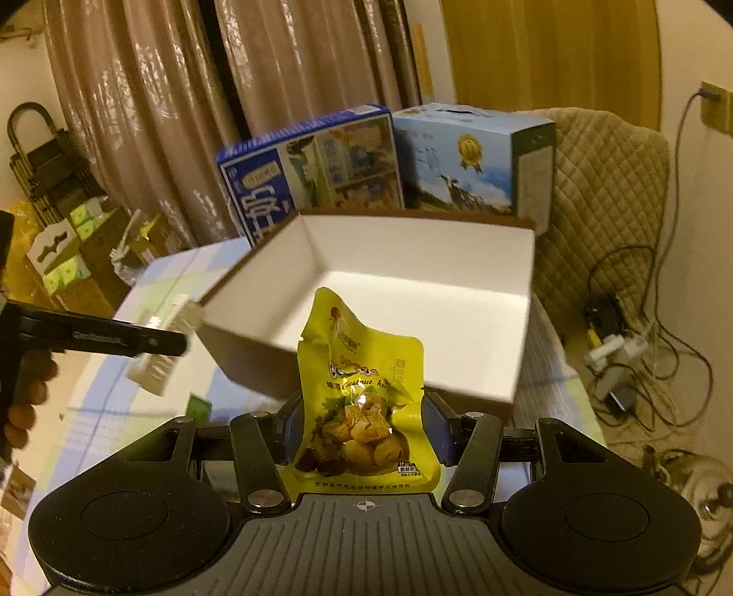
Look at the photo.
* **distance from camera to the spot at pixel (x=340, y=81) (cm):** 121.6
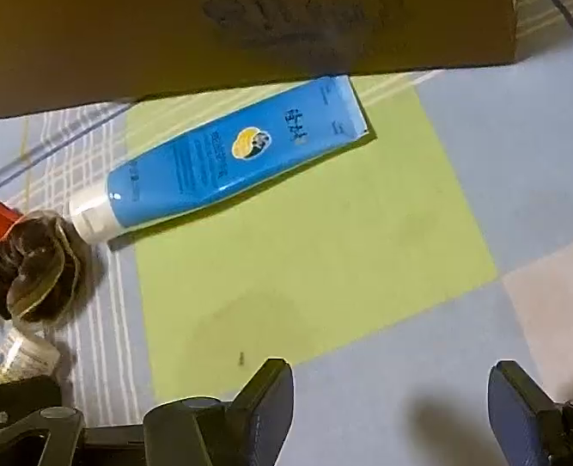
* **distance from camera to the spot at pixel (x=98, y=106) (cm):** 35.6
